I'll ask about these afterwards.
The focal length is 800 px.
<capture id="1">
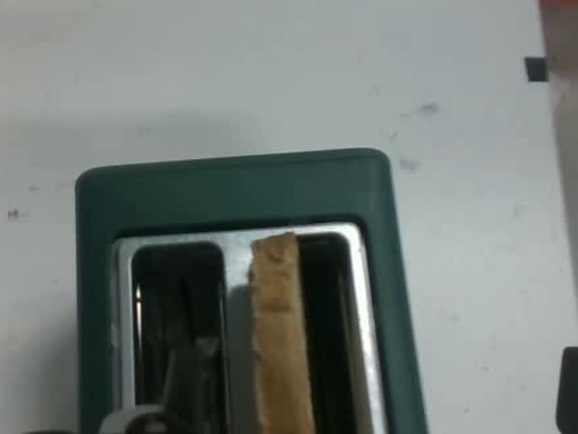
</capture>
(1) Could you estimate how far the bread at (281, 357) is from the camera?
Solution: 0.240 meters.
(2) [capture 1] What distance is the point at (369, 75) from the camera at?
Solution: 0.534 meters.
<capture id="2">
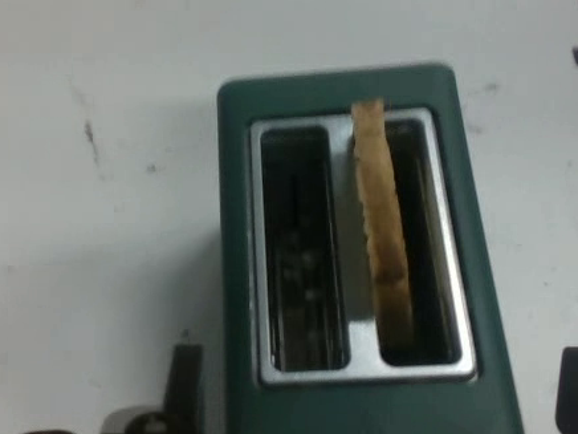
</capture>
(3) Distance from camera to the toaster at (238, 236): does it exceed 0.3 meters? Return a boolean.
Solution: True
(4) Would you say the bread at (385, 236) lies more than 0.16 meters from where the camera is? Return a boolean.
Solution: True
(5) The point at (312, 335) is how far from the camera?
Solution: 0.444 meters.
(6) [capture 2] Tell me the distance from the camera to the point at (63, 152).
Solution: 0.612 meters.
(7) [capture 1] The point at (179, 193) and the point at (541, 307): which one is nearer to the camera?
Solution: The point at (179, 193).
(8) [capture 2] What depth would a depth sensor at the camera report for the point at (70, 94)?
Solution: 0.638 meters.
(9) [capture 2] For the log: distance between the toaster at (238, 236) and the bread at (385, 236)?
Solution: 0.086 meters.
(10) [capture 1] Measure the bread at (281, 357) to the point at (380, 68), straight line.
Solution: 0.334 meters.
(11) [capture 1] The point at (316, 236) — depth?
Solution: 0.311 meters.
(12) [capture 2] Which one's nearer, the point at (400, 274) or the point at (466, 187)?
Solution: The point at (400, 274).
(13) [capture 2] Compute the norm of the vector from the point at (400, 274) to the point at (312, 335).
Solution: 0.115 meters.
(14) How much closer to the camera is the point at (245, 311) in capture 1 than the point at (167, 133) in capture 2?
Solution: 0.320 meters.
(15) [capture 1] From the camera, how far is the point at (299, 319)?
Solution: 0.250 meters.
